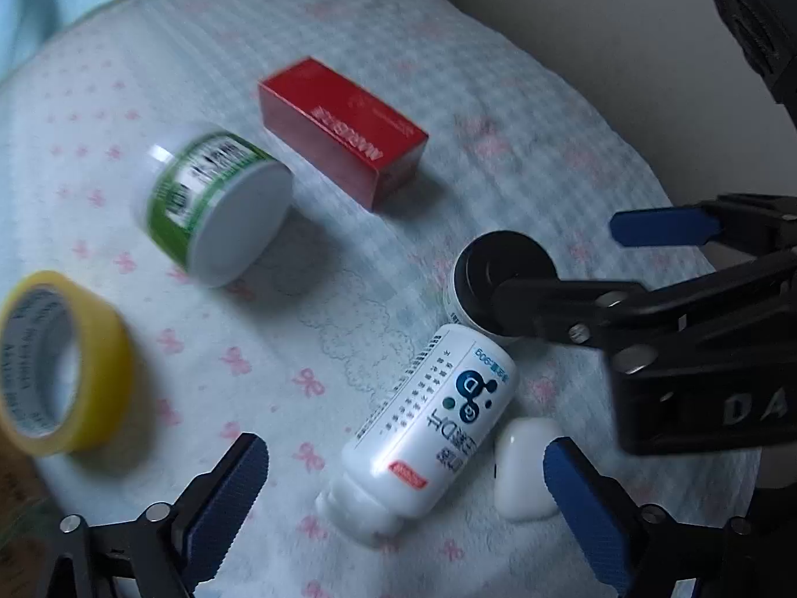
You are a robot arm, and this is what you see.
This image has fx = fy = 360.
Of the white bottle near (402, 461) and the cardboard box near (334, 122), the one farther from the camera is the cardboard box.
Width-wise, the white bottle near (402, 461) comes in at 4.4 centimetres.
